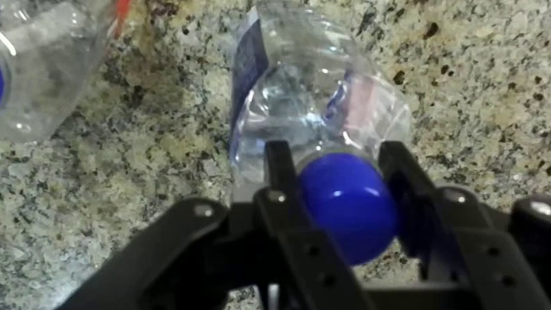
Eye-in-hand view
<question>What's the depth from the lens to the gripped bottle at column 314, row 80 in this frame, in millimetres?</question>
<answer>Depth: 175 mm.</answer>
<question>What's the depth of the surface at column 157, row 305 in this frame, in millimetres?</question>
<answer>Depth: 94 mm.</answer>
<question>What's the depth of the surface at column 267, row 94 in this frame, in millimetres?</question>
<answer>Depth: 174 mm.</answer>
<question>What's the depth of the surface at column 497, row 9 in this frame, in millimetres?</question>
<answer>Depth: 321 mm.</answer>
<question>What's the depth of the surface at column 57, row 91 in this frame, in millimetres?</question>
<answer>Depth: 166 mm.</answer>
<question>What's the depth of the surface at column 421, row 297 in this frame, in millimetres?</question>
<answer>Depth: 97 mm.</answer>
